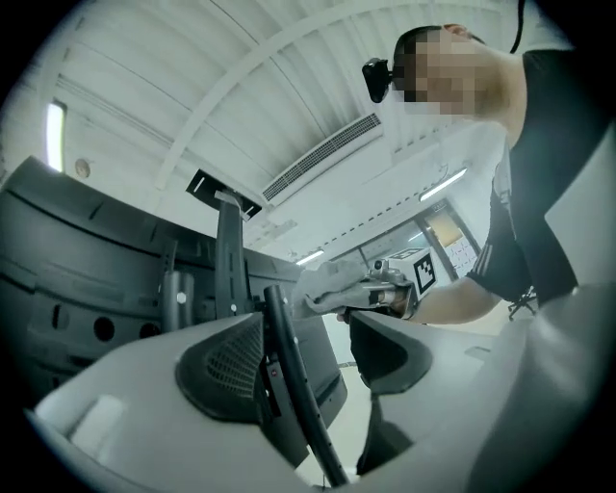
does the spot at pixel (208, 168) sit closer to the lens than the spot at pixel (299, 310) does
Nope

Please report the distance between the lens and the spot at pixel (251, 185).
Close to 163cm.

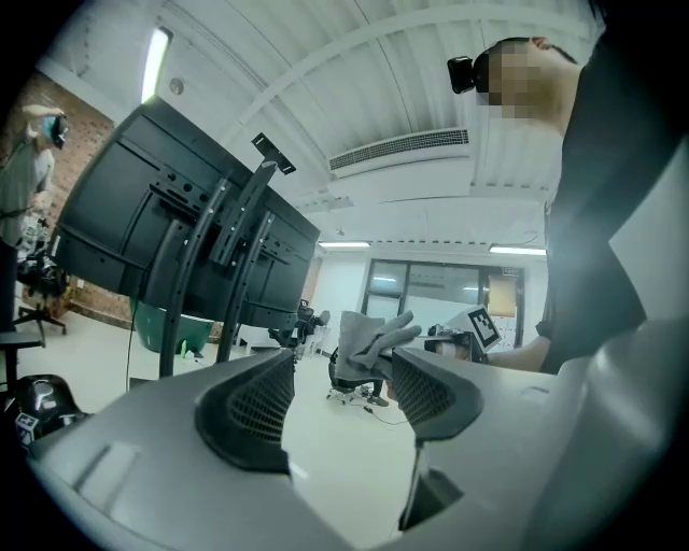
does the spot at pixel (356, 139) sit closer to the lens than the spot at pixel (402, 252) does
Yep

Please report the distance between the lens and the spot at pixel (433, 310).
Close to 325cm.

